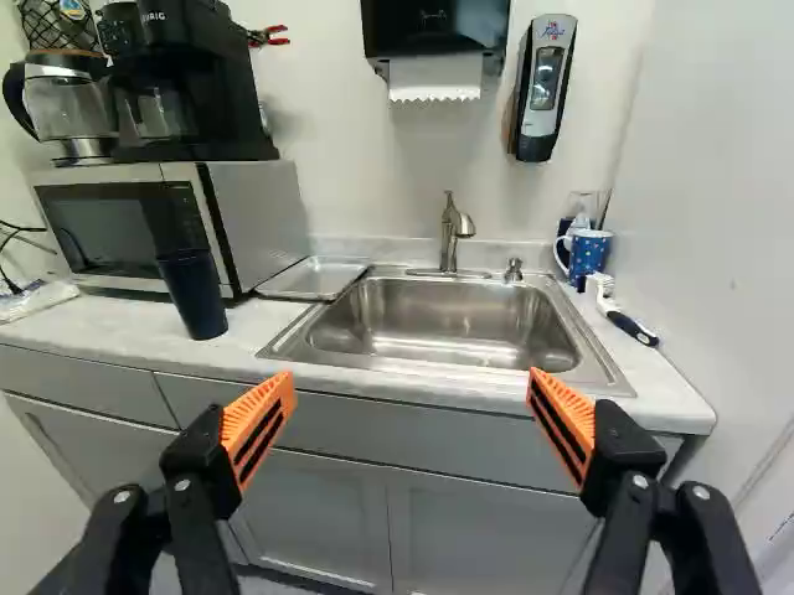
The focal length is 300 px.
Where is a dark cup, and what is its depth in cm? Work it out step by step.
Pixel: (189, 272)
Endpoints: (182, 252), (207, 338)
Apparent size = sqrt((207 - 182)^2 + (338 - 252)^2) = 90 px
Real size: about 17.1 cm
Distance from the camera = focal length * real size / apparent size = 300 * 17.1 / 90 = 57.0 cm
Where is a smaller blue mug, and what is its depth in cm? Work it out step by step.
Pixel: (588, 248)
Endpoints: (574, 229), (597, 270)
Apparent size = sqrt((597 - 574)^2 + (270 - 229)^2) = 47 px
Real size: about 12.2 cm
Distance from the camera = focal length * real size / apparent size = 300 * 12.2 / 47 = 77.9 cm
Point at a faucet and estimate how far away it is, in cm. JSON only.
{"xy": [459, 229], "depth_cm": 66.7}
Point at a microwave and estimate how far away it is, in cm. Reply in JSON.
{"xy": [117, 217], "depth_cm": 65.6}
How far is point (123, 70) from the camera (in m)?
0.612
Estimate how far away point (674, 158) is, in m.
0.533
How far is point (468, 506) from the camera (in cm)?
57.3
